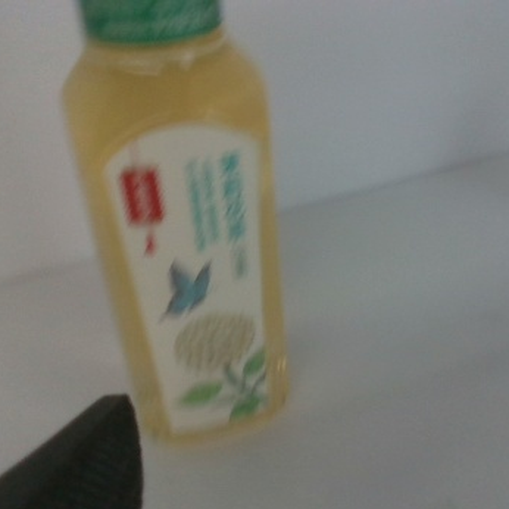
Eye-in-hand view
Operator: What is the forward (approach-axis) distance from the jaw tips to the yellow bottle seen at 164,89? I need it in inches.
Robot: 4 in
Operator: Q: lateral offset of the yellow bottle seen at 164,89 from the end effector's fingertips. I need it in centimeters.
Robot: Left: 5 cm
